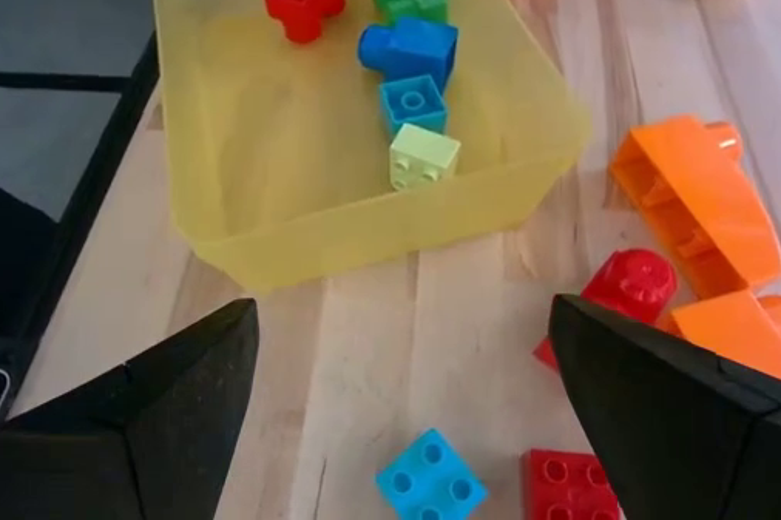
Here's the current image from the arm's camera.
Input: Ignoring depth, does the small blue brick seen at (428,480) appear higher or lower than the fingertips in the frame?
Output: Lower
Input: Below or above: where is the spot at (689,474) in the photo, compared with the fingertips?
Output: Below
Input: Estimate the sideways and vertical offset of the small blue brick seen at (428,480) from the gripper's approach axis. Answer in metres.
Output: 0.012 metres right, then 0.098 metres down
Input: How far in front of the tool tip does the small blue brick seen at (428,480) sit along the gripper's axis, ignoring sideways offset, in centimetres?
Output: About 5.1 centimetres
